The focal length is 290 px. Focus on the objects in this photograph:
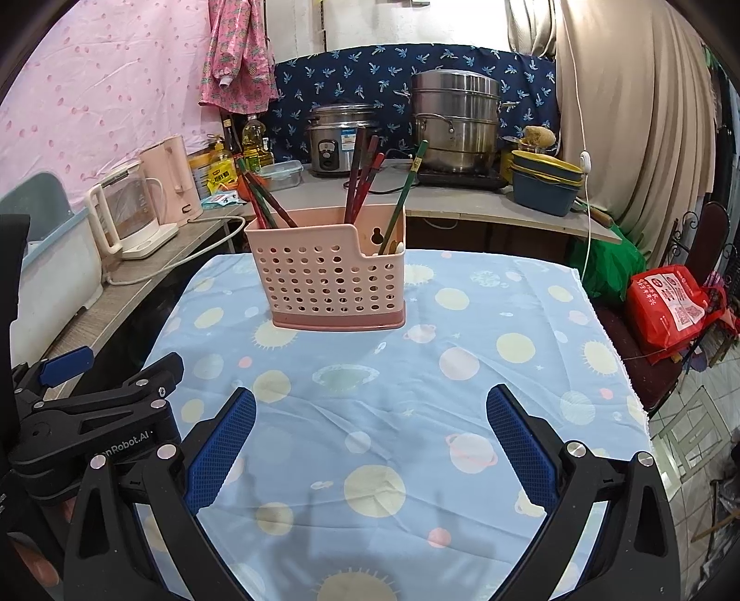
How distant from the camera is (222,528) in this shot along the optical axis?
176 mm

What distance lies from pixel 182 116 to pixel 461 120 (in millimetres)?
1005

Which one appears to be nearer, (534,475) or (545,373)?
(534,475)

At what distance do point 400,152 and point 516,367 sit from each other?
1.075 m

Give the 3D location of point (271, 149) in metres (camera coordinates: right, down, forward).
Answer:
(-0.471, -0.755, 1.129)

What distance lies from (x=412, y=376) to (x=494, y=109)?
780mm

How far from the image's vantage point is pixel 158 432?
0.262ft

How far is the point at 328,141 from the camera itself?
2.618ft

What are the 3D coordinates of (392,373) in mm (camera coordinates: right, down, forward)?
(23, 69, 313)

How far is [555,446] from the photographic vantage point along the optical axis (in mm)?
63

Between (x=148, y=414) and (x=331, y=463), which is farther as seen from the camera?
(x=331, y=463)

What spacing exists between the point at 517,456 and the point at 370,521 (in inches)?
6.98

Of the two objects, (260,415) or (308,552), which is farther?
(260,415)

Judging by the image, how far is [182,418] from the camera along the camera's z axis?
26.8cm

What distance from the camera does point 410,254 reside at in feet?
1.694

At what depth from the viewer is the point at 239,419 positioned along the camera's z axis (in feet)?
0.291

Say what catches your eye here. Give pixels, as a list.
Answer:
- red bag [670, 304]

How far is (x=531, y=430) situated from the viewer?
0.236 feet
